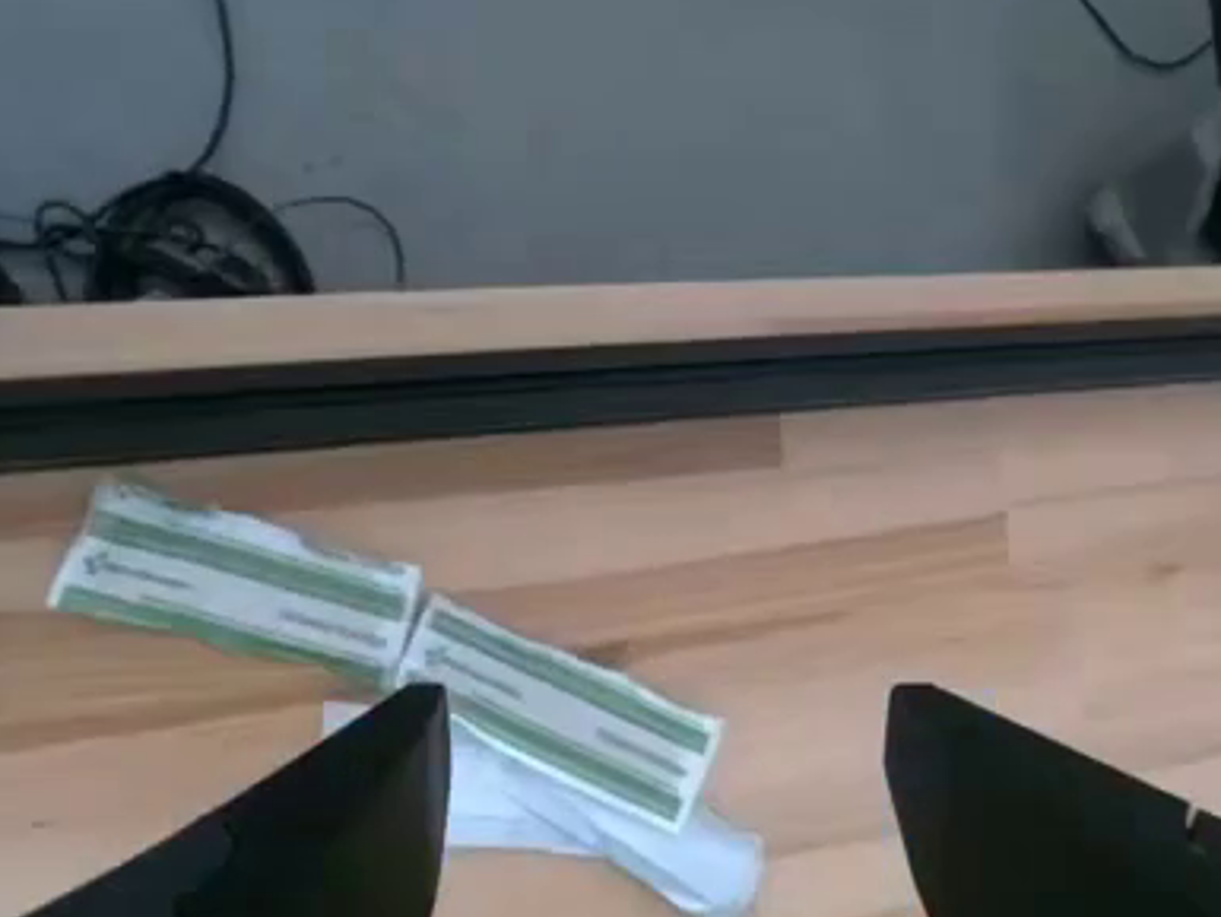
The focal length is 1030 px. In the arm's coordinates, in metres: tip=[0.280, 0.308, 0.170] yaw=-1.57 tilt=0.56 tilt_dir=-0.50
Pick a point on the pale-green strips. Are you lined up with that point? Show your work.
Pale-green strips: at (382, 626)
Where the gripper would land: (439, 716)
Gap right in the image ≈ -0.016 m
Gap up in the image ≈ 0.023 m
Image right, in the arm's axes = (cos(yaw), sin(yaw)) = (cos(-1.57), sin(-1.57)) = (0.001, -1.000)
Image up, in the arm's axes = (-sin(yaw), cos(yaw)) = (1.000, 0.001)
Move = gap right * image right + gap up * image up = -0.016 * (0.001, -1.000) + 0.023 * (1.000, 0.001) = (0.023, 0.016) m
Goal = tip + move = (0.280, 0.308) + (0.023, 0.016) = (0.303, 0.324) m
Length of the move = sqrt(0.023^2 + 0.016^2) = 0.028 m
Lined up (within 0.02 m)? 0.028 >= 0.02, so no
